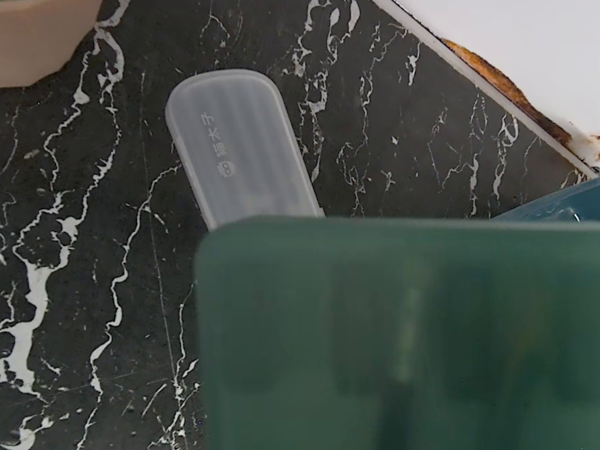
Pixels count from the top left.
Pixel (148, 140) appears at a camera distance of 31.4 cm.
The estimated depth of pixel (230, 109) from the camera is 31.3 cm.
The distance between the camera and pixel (69, 269) comes out to 28.9 cm.
Comparing pixel (134, 389) and pixel (501, 66), the more distant object is pixel (501, 66).
In camera coordinates, pixel (113, 315) has a depth of 29.3 cm.
